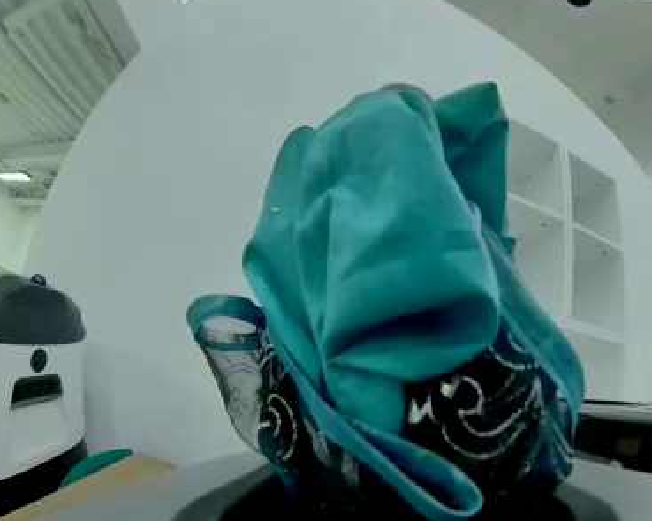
Is the umbrella at <398, 341> in front of the point at <179, 438>, as seen from the camera? Answer yes or no. Yes
Would you say the point at <218, 253> lies more than 50 centimetres from where the camera is? Answer yes or no. Yes
distance camera the point at <165, 219>
Roughly is fine. 98 centimetres
Is the point at <451, 256> further away from the camera than the point at <576, 142>? Answer yes or no. No
How far is the point at <601, 276> from where the picture was taken? Roughly is fine. 64 centimetres
